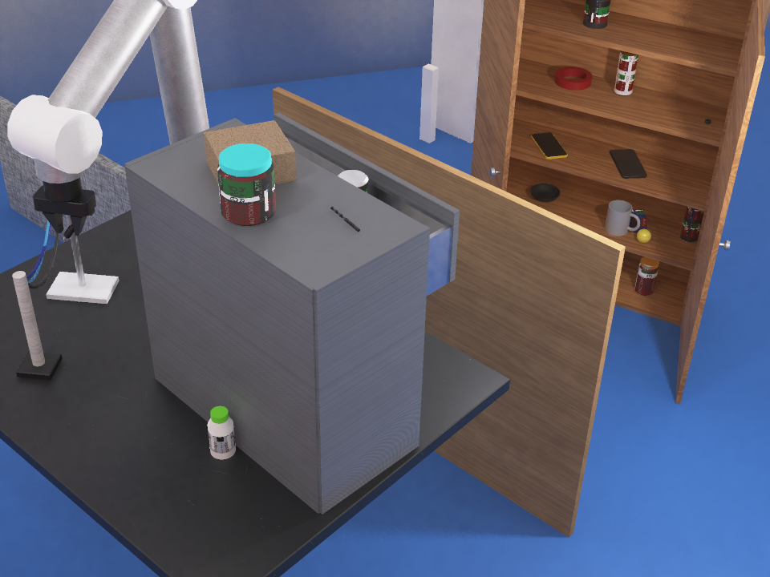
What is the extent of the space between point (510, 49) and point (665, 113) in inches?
21.84

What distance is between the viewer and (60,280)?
2.30m

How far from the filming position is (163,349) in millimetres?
2001

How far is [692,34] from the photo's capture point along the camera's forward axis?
3.08 metres

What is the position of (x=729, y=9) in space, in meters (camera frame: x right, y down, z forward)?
(0.946, -0.767, 3.035)

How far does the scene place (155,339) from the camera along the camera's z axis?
2009 mm

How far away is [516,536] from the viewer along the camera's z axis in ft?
8.99

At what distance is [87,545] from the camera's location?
269.6cm

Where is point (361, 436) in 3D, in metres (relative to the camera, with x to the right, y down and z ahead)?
(-0.039, 0.241, 1.803)

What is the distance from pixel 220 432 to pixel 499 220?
845 millimetres

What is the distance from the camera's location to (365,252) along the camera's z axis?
63.86 inches

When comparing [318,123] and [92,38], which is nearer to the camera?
[92,38]

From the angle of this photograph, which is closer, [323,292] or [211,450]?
[323,292]

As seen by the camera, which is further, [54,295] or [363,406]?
[54,295]

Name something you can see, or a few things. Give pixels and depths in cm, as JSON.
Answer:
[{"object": "bottle", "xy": [220, 433], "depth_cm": 188.3}]

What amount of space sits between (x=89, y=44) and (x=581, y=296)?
1128 mm

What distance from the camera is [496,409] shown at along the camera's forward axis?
2.71 meters

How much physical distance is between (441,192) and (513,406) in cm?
55.8
